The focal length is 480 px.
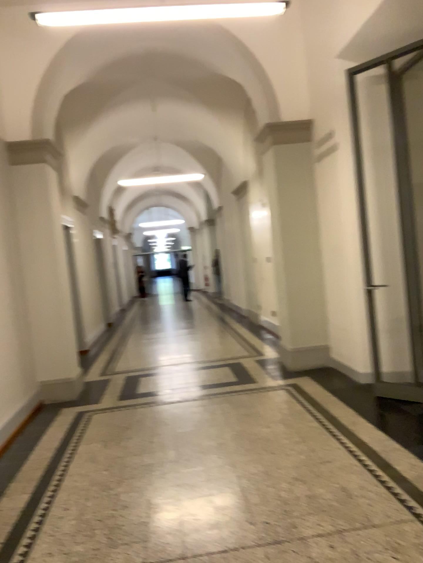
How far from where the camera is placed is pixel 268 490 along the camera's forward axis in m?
2.93

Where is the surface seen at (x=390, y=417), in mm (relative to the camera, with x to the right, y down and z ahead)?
(1471, 1145, 3936)

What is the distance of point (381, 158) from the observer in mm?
4688

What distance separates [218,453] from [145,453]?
588 mm

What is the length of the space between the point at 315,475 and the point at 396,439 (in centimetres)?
82

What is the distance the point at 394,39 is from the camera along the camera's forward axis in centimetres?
403

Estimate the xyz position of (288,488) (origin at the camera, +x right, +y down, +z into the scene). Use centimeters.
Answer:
(47, 129, 293)

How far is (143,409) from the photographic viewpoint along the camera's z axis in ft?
16.0

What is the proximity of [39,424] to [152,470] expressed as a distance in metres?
1.77

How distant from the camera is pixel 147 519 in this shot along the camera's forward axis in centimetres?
274

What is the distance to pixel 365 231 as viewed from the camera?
4527 millimetres

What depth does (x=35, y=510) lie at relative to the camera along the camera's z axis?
298 centimetres

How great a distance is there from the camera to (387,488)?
2.83 m

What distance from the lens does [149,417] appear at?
15.1 ft

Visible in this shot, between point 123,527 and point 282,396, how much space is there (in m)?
2.53

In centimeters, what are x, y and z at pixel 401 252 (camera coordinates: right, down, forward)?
(184, -26, 464)
